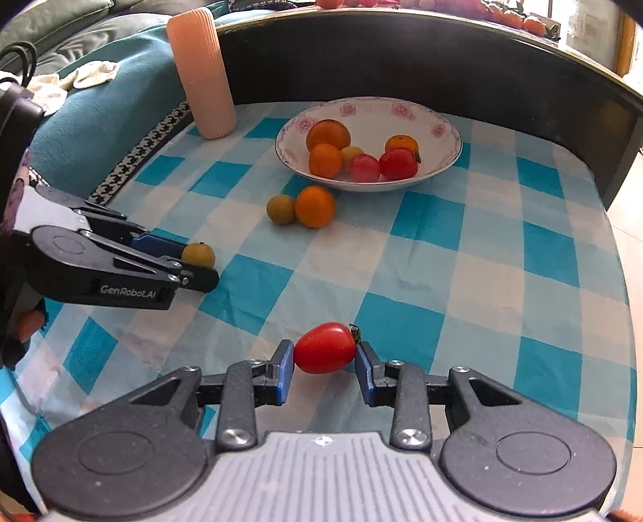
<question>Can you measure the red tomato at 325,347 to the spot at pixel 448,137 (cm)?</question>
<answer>Approximately 24.9 centimetres.</answer>
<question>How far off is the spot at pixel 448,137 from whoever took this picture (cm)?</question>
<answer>Approximately 26.0 centimetres.</answer>
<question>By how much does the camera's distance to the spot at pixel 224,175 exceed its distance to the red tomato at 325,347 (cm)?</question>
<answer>17.4 centimetres, approximately.</answer>
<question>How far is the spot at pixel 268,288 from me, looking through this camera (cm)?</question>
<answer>The spot at pixel 268,288 sits about 21.8 centimetres away.</answer>
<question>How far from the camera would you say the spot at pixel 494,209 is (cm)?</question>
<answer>The camera is 23.5 centimetres from the spot at pixel 494,209.</answer>
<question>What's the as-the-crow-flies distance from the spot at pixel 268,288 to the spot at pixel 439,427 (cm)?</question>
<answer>Estimated: 14.9 centimetres.</answer>
